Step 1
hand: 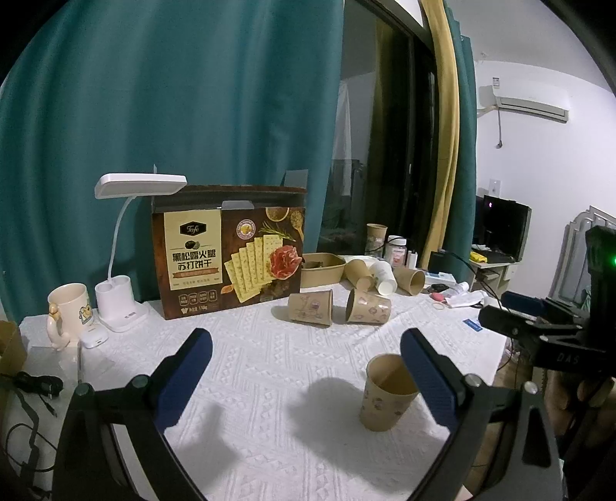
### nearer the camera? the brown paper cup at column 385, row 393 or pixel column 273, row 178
The brown paper cup at column 385, row 393

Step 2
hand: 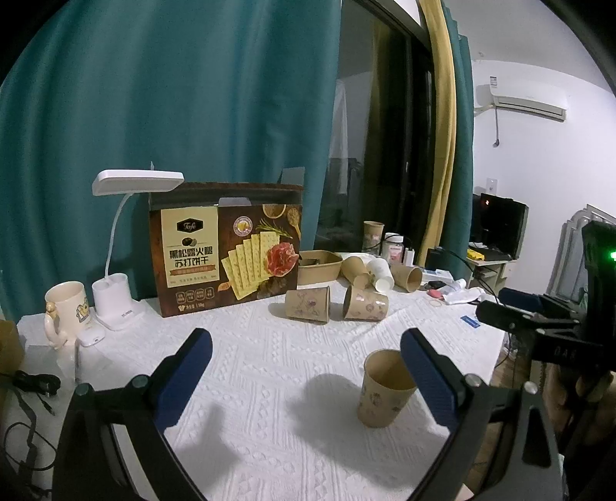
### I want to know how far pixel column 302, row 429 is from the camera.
23.3 centimeters

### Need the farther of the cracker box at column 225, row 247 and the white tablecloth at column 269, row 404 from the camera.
The cracker box

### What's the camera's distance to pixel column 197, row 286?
43.8 centimeters

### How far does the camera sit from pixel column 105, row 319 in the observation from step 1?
33.9 centimeters

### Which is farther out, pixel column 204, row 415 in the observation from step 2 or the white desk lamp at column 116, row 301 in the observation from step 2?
The white desk lamp at column 116, row 301 in the observation from step 2

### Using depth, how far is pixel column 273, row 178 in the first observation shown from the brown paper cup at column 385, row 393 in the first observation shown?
55.1 centimeters

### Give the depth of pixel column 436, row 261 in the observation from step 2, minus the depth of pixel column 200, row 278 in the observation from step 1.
26.9 centimeters

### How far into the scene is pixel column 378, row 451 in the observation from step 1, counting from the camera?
20.3 centimeters

